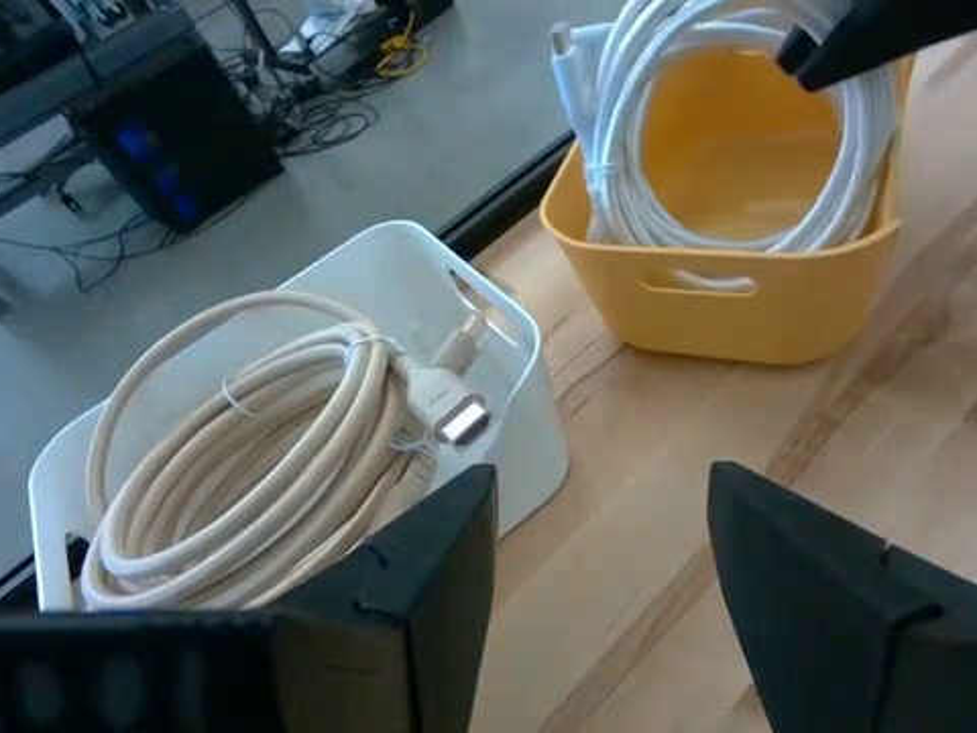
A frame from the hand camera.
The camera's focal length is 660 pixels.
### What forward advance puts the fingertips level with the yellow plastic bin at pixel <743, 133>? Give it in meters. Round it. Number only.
0.33

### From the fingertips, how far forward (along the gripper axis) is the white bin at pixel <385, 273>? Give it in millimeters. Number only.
219

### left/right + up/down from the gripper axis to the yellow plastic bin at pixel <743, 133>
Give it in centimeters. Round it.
right 11; up 6

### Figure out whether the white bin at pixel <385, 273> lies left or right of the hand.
left

